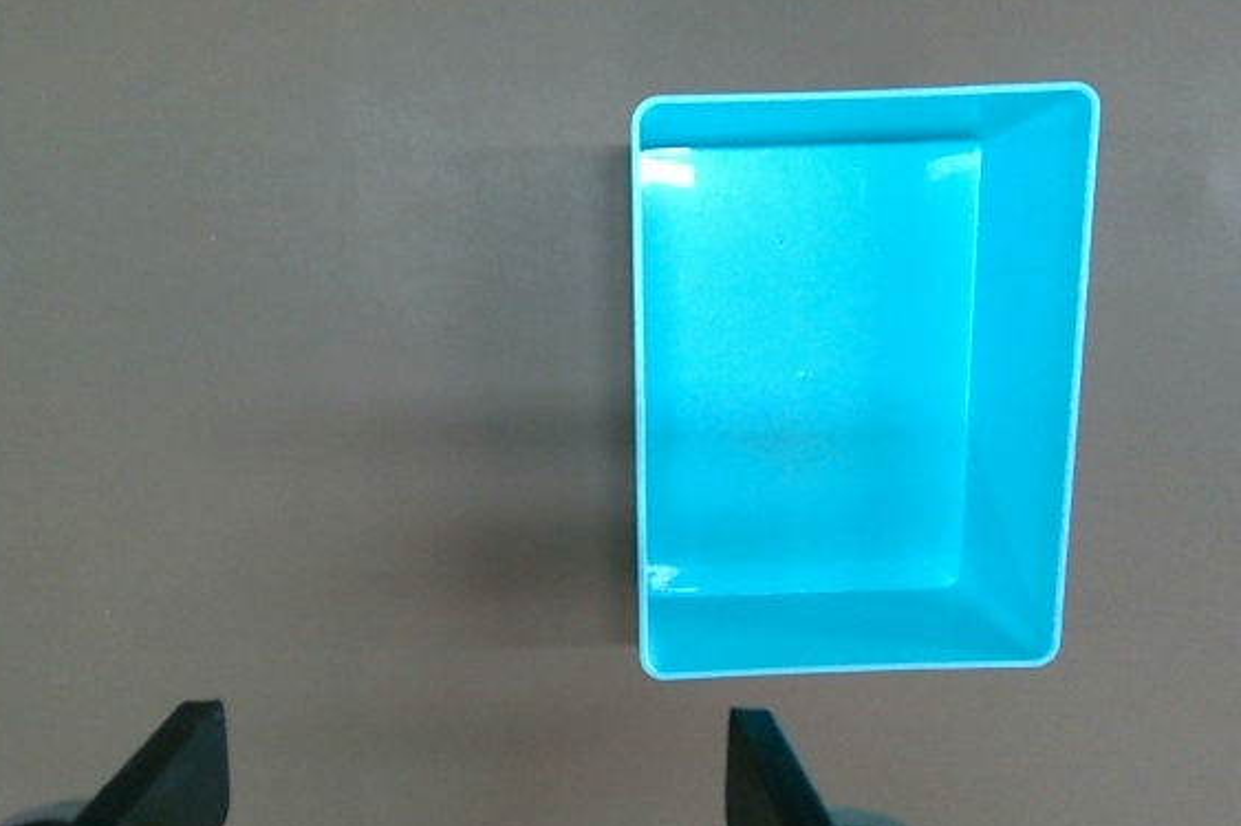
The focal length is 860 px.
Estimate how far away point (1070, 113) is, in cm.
43.9
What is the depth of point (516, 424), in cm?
56.1
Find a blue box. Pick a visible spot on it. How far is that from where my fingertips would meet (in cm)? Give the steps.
Where the fingertips would meet: pixel (484, 730), depth ≈ 16.4 cm
Blue box: pixel (856, 384), depth ≈ 55.4 cm
Forward = object depth - fingertip depth = 55.4 - 16.4 = 39.0 cm
Right of the fingertips ≈ 21.6 cm
Down from the fingertips ≈ -8.3 cm
Total distance = √(forward² + right² + down²) = √(39.0² + 21.6² + (-8.3)²) = 45.3 cm
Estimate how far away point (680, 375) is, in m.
0.555
